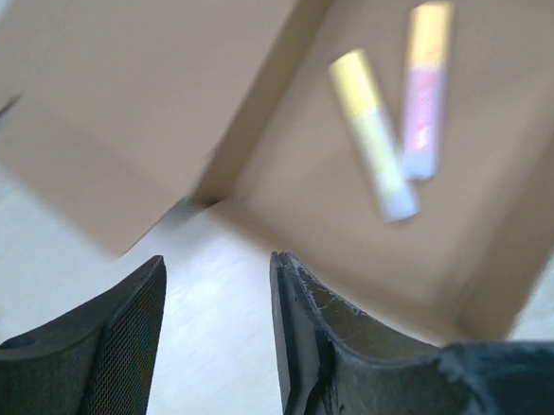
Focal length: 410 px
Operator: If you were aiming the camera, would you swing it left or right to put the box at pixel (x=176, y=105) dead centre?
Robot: left
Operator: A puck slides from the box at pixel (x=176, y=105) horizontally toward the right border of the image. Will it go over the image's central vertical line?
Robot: yes
